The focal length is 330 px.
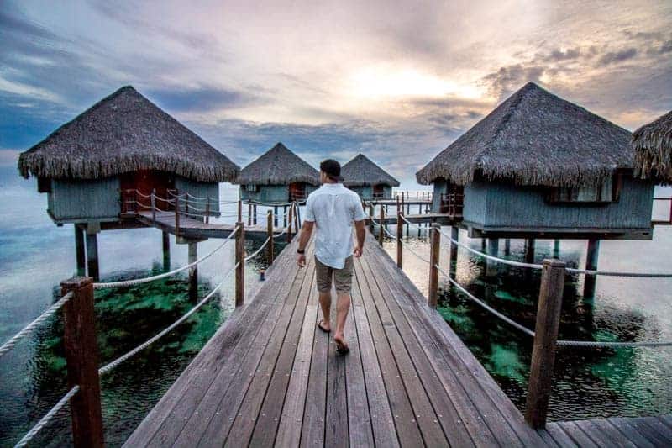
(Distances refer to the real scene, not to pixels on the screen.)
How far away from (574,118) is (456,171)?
5.01 m

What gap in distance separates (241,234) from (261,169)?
2001 cm

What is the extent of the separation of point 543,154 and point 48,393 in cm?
1456

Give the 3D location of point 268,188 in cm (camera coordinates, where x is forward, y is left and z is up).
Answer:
(2373, 483, 252)

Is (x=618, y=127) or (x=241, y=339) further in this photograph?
(x=618, y=127)

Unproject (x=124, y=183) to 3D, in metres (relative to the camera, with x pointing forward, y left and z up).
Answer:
(14.13, 8.98, 1.71)

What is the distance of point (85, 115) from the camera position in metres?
13.4

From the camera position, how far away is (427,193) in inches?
1188

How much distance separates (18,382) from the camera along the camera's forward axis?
6.62m

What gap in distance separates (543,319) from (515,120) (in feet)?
40.2

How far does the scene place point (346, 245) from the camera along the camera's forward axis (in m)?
3.27

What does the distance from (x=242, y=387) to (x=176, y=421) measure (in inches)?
20.0

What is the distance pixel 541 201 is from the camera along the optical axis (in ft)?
38.4

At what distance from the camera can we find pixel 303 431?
2.07 metres

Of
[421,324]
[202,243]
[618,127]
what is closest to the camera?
[421,324]

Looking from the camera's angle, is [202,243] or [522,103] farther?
[202,243]

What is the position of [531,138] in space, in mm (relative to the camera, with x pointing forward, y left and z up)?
(11758, -6909, 3031)

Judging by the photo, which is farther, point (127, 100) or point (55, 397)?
point (127, 100)

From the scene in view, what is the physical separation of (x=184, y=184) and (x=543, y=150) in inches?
559

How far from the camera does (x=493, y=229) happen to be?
11.7 metres

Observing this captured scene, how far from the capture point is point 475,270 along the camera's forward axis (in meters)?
15.1

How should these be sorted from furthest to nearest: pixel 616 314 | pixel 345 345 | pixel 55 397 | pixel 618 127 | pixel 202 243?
pixel 202 243
pixel 618 127
pixel 616 314
pixel 55 397
pixel 345 345

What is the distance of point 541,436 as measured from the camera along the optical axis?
6.86 ft
